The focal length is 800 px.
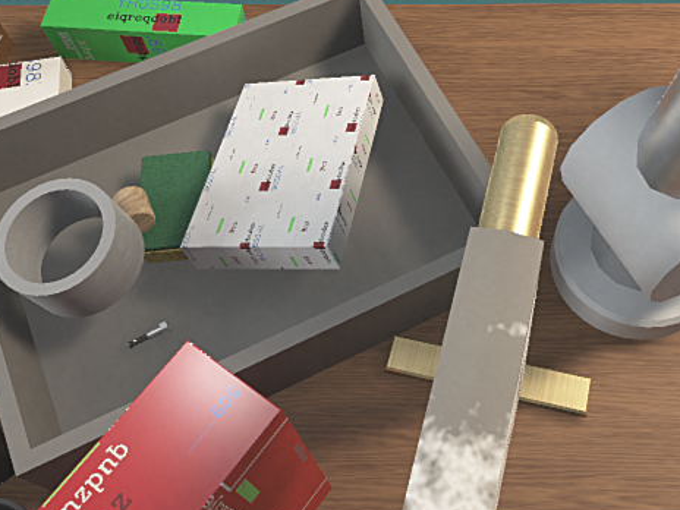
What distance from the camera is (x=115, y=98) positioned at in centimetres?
71.4

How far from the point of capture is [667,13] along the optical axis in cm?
76.8

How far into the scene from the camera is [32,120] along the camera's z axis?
697mm

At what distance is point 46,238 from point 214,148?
171 millimetres

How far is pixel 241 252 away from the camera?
0.62 meters

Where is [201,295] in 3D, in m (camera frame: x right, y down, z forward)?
(-0.115, 0.034, 0.682)

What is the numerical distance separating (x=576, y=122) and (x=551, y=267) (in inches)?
6.16

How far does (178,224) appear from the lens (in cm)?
68.3

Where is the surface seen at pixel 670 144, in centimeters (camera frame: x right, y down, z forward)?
(20.6, -6.9, 48.2)

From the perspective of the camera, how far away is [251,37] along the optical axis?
718 millimetres

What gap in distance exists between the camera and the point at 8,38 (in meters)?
0.82

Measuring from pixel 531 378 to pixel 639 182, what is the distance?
179 millimetres

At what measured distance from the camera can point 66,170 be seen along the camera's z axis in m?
0.76

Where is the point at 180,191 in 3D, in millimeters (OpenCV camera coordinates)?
(-135, -54, 698)

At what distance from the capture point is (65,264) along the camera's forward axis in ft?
2.33
